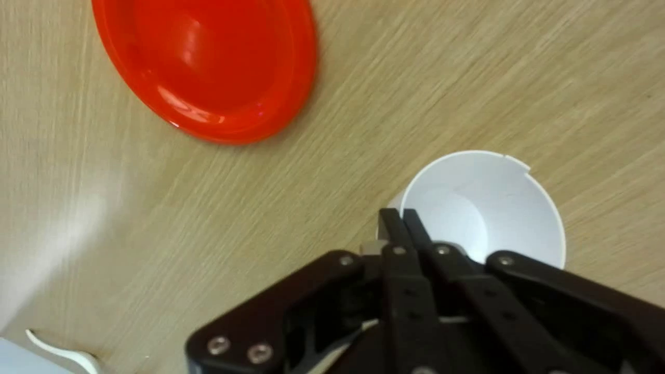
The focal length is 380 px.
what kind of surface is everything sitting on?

It's all on a light wood-grain surface.

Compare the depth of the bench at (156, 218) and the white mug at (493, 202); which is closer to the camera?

white mug

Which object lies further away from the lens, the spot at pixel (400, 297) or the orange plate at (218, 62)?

orange plate at (218, 62)

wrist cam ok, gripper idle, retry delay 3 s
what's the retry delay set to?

The retry delay is 3 s.

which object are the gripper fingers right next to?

the white cup

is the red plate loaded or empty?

The red plate is empty.

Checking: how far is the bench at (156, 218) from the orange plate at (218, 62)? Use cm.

17.5

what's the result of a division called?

the quotient

